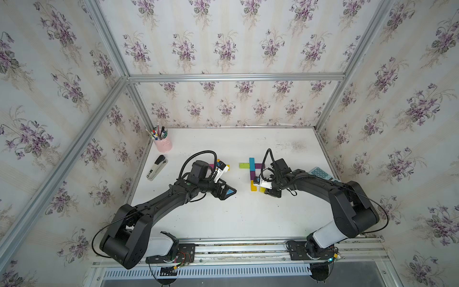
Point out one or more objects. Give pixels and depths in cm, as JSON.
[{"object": "teal wooden block", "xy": [251, 160], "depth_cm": 105.7}, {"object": "pink metal pen bucket", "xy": [165, 145], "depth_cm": 104.7}]
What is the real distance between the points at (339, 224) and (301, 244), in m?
0.352
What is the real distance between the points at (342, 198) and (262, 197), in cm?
48.2
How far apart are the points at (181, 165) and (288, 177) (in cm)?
41.6
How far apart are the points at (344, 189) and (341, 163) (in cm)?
64.5
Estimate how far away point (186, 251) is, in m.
0.745
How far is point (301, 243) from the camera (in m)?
0.769
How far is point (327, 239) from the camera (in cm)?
59.1
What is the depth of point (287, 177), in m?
0.684
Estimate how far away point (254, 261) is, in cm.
73.8
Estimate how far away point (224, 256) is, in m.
0.746
